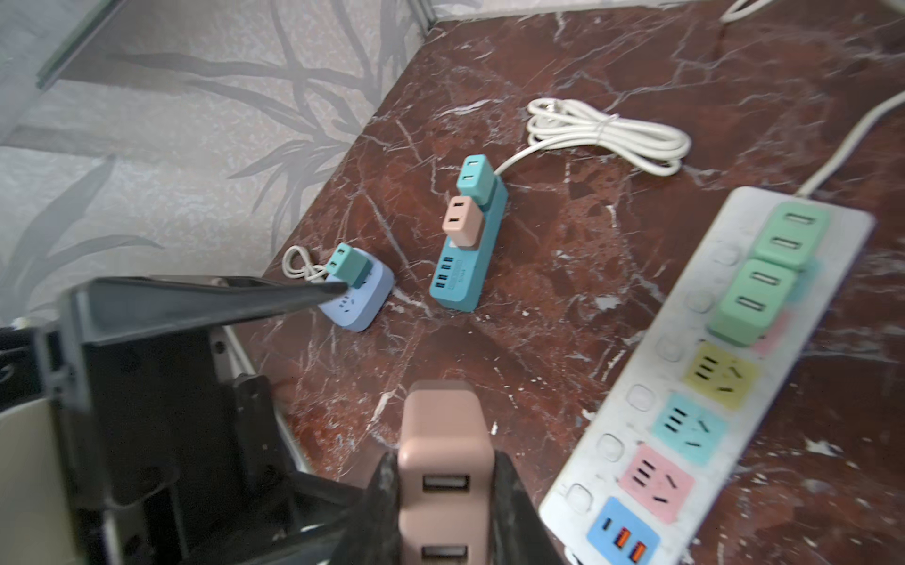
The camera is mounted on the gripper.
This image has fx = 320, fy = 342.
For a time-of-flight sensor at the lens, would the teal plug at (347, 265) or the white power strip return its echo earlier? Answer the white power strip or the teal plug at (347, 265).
the white power strip
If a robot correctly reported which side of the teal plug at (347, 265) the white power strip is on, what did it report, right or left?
right
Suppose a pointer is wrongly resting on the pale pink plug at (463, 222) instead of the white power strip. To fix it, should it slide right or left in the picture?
right
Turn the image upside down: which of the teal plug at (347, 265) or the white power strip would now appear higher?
the white power strip
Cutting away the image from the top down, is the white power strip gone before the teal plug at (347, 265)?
no
